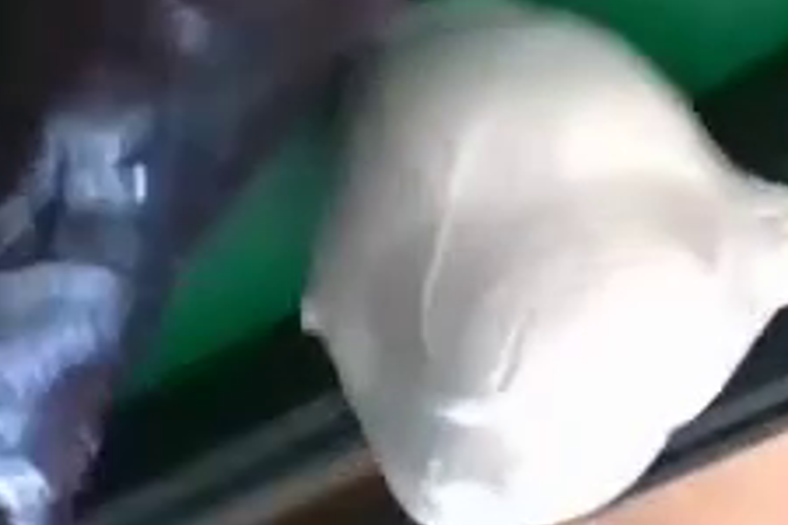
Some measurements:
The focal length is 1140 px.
[request] Judging from the image, how far is the whitish garlic bulb at (551, 274) from the dark purple eggplant at (134, 64)?
[reply] roughly 42 mm
[request] Edge to edge, how wide is the whitish garlic bulb?
[reply] roughly 48 mm
